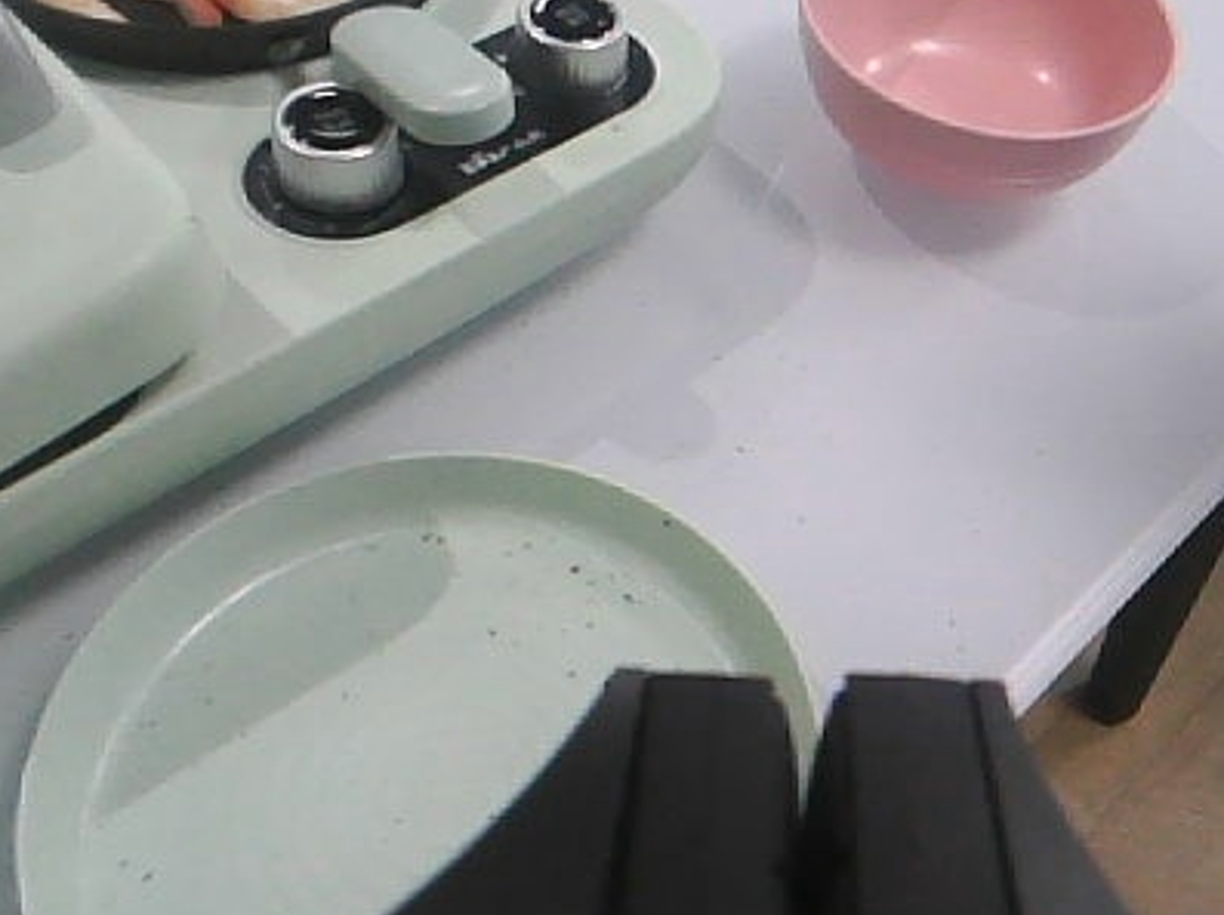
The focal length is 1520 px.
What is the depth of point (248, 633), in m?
0.397
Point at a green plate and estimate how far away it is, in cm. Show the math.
Position in the image: (349, 694)
Endpoints: (17, 866), (707, 543)
Size in the image = √((707 - 17)² + (866 - 543)²) = 762 px
Physical size ≈ 18.0 cm
Distance from the camera = focal length × physical size / size in the image = 1520 × 18.0 / 762 = 35.9 cm
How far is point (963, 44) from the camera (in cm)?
59.2
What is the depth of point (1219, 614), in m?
1.612
